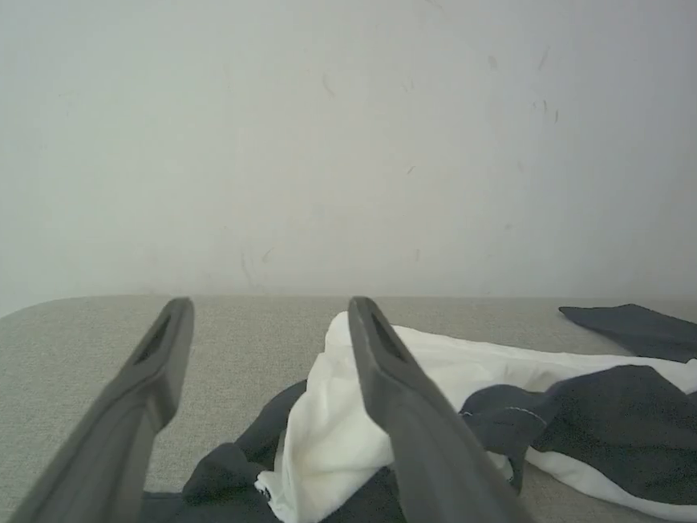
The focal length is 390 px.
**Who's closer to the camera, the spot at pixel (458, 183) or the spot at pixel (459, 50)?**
spot at pixel (459, 50)

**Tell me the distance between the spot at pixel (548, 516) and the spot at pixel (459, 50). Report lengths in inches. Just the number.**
18.8

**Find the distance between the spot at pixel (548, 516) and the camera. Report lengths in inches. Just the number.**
9.3

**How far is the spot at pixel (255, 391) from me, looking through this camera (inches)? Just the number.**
11.9

